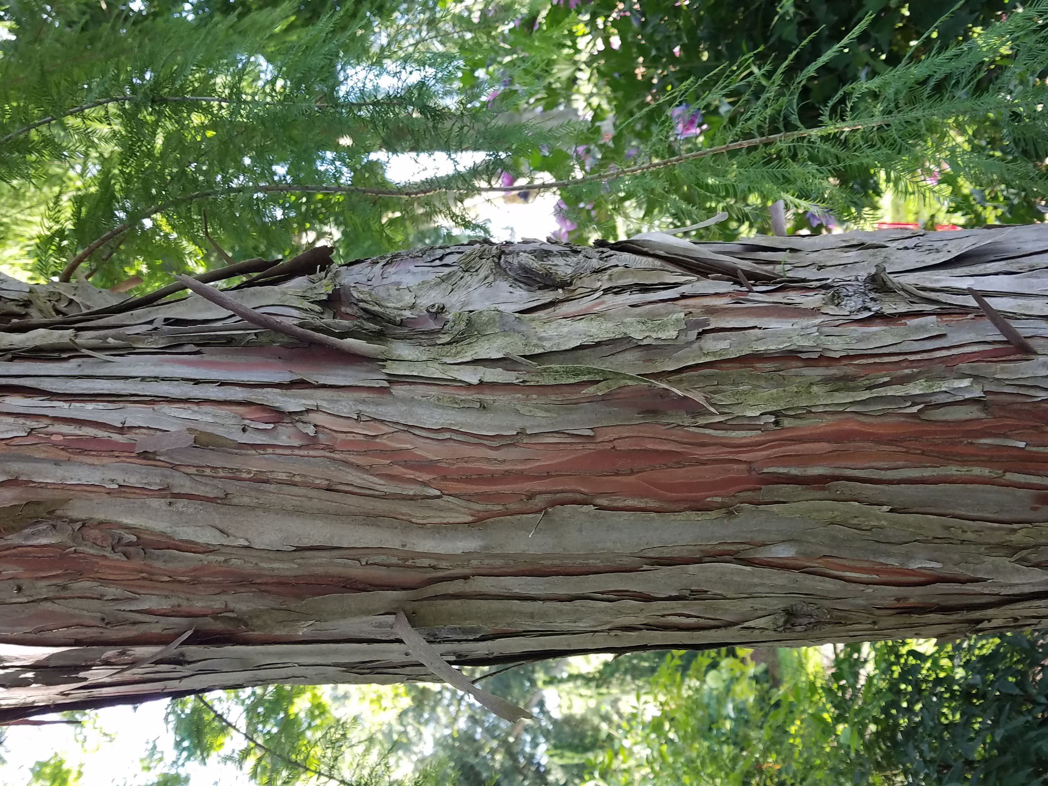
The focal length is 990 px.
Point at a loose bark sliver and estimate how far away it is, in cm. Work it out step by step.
Pixel: (280, 323)
Opposite edges: (174, 276), (381, 357)
Apparent size = √((381 − 174)² + (357 − 276)²) = 222 px
Real size ≈ 16.0 cm
Depth = focal length × real size ÷ apparent size = 990 × 16.0 ÷ 222 = 71.4 cm
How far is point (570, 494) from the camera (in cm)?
69.1
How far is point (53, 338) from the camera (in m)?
0.751
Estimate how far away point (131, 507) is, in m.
0.682
